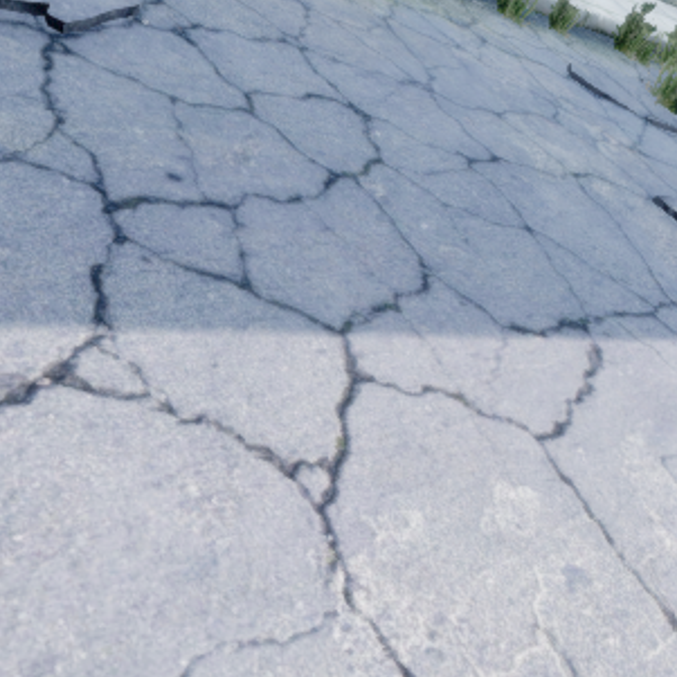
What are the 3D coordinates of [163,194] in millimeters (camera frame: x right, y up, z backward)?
(-526, 431, -2276)

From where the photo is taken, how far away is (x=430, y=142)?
343 centimetres

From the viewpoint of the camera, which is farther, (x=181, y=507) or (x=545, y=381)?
(x=545, y=381)

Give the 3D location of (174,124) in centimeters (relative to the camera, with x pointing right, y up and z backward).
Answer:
(-56, 74, -262)

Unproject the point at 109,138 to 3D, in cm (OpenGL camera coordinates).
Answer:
(-72, 63, -239)

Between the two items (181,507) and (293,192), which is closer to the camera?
(181,507)

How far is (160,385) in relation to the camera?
1.70 metres

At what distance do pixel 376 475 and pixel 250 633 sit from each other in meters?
0.53

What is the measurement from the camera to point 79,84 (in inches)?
101

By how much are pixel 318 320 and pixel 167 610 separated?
100cm

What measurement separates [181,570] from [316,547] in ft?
0.96

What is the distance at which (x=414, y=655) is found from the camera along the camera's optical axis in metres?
1.42

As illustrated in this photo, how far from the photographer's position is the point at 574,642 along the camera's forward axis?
1.59 metres

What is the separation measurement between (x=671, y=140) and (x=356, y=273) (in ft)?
13.5

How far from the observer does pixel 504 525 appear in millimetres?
1780

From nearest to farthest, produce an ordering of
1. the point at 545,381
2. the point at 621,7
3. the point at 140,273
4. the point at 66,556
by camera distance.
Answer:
the point at 66,556
the point at 140,273
the point at 545,381
the point at 621,7

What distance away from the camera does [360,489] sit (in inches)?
66.7

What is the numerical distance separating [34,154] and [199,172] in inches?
19.5

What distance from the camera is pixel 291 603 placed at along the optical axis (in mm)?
1408

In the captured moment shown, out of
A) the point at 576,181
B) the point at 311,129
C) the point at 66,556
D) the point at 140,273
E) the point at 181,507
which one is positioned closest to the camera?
the point at 66,556

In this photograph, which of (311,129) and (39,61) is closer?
(39,61)

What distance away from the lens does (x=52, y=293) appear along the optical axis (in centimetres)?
180

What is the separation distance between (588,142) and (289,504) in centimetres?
369
